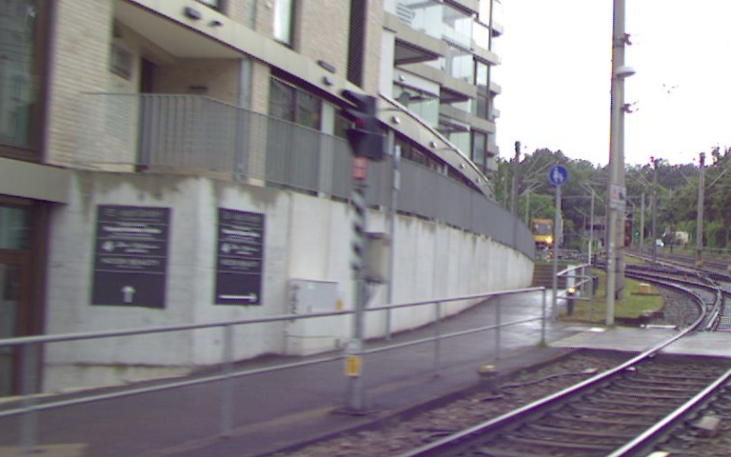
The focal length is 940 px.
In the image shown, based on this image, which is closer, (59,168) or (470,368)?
(470,368)

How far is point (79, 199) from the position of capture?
42.5 ft

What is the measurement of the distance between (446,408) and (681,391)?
3212 millimetres

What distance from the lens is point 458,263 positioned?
20207 millimetres

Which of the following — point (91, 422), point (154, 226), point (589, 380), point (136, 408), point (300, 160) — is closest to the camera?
point (91, 422)

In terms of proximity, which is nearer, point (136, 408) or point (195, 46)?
point (136, 408)

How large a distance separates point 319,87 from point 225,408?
10603mm

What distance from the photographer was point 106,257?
12859 mm

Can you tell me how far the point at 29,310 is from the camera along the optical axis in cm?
1269

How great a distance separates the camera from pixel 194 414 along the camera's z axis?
360 inches

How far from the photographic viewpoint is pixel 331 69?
19.2m

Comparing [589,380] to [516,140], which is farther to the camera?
[516,140]

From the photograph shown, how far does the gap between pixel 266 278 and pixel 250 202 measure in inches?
43.5

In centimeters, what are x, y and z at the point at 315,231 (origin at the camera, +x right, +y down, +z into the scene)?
(-72, 6, 1479)

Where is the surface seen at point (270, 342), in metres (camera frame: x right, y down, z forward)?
(-1.32, 1.58, 13.91)

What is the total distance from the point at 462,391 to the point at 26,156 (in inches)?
240

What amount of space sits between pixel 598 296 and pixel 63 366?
570 inches

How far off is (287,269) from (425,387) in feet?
14.1

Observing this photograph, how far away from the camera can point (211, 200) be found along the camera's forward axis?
1291 centimetres

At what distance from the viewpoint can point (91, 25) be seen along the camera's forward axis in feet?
44.0

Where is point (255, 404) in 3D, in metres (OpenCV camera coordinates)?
(-1.07, 1.70, 9.69)

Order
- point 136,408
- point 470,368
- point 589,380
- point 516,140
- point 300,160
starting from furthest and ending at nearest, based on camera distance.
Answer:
point 516,140, point 300,160, point 470,368, point 589,380, point 136,408

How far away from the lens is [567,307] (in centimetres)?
2101
